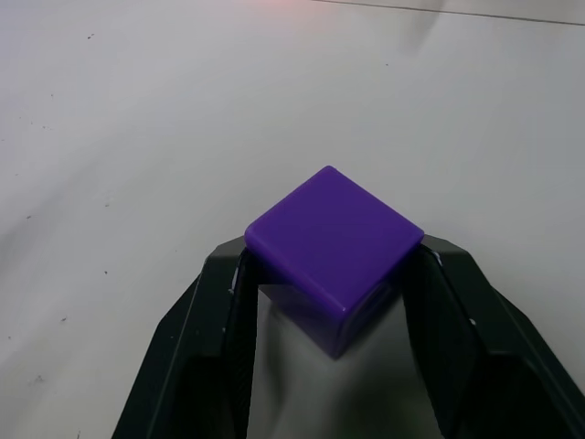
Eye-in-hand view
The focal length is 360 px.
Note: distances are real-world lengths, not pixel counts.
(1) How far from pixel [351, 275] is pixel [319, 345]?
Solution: 28 mm.
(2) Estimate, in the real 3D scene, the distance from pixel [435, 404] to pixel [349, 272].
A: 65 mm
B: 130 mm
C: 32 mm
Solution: C: 32 mm
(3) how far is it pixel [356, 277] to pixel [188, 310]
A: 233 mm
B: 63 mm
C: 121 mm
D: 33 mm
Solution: D: 33 mm
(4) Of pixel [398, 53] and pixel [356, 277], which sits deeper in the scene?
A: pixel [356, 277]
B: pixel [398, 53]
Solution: B: pixel [398, 53]
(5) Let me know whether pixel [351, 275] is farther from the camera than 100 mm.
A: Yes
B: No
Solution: B: No
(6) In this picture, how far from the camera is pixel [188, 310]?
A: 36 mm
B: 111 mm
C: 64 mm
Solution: C: 64 mm
